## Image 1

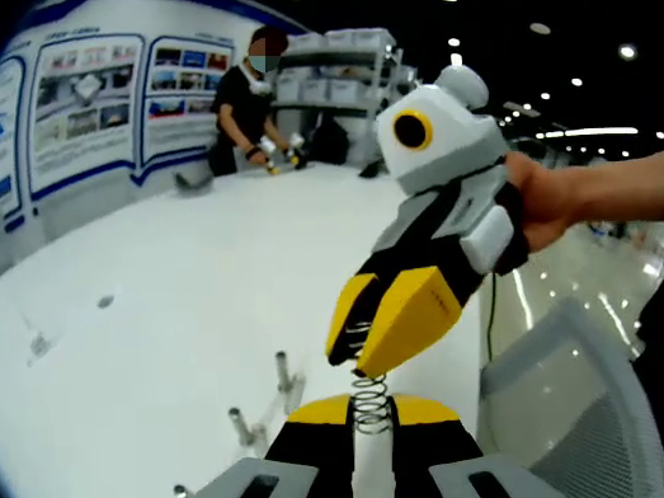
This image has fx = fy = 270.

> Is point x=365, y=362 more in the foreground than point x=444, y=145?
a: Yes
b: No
a
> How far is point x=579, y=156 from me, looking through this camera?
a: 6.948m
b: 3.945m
b
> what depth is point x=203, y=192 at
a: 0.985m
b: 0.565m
a
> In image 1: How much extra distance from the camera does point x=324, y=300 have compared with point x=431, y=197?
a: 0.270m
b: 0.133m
a
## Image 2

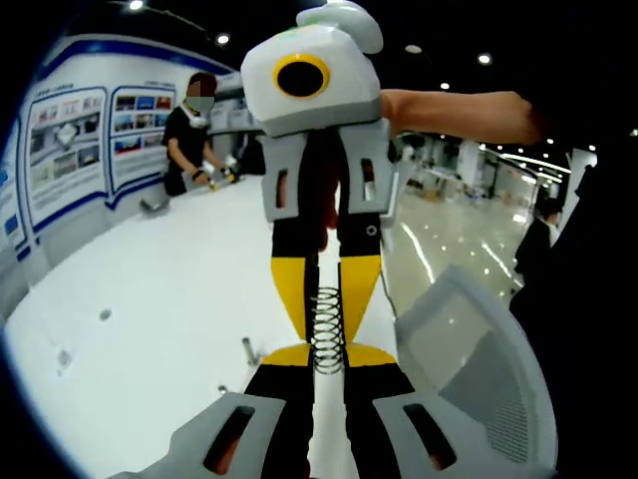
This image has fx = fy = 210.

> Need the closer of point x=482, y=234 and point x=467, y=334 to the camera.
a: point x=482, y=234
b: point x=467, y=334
b
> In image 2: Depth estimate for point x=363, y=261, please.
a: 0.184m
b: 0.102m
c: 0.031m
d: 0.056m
b
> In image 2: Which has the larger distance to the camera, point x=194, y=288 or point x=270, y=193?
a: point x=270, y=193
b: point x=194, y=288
b
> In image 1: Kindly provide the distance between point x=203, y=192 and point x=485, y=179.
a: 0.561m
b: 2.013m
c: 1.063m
c
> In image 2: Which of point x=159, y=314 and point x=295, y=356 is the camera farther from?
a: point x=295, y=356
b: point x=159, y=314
b
